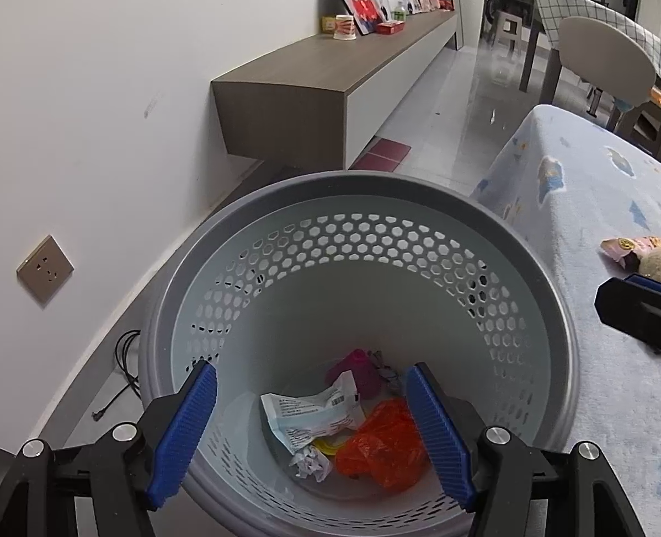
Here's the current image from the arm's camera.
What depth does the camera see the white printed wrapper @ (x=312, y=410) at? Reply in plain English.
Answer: Measured from the camera, the white printed wrapper @ (x=312, y=410) is 33.5 cm away.
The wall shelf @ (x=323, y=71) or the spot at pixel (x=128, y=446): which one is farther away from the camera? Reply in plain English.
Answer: For the wall shelf @ (x=323, y=71) versus the spot at pixel (x=128, y=446), the deeper object is the wall shelf @ (x=323, y=71).
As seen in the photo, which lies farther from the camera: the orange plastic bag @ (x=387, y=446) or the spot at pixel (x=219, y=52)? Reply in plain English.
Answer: Seen from the camera, of the orange plastic bag @ (x=387, y=446) and the spot at pixel (x=219, y=52) the further one is the spot at pixel (x=219, y=52).
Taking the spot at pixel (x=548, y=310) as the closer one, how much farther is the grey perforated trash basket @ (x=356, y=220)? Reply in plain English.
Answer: The difference in camera distance, the grey perforated trash basket @ (x=356, y=220) minus the spot at pixel (x=548, y=310), is 9.9 cm.
